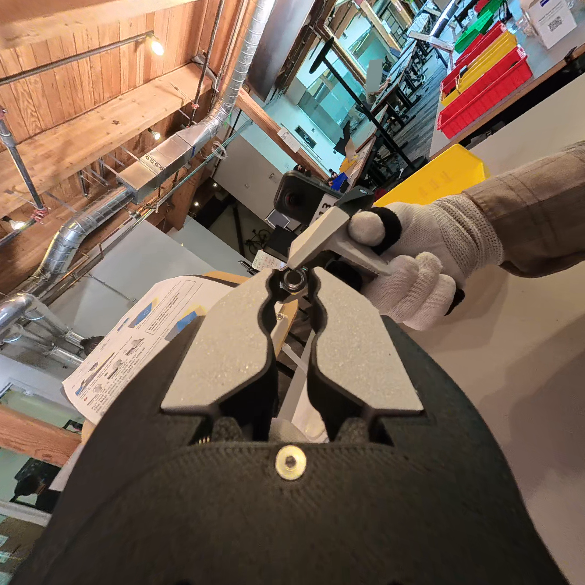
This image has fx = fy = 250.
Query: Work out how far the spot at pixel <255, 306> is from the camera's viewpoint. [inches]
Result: 3.9 inches
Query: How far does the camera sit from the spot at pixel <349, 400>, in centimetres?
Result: 6.4 centimetres
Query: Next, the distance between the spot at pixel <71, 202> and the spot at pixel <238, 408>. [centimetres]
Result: 466.3 centimetres
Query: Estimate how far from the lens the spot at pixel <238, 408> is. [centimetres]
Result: 6.6 centimetres
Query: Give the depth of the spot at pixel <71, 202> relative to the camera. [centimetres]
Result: 338.0 centimetres
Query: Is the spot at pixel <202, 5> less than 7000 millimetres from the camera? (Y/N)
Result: Y
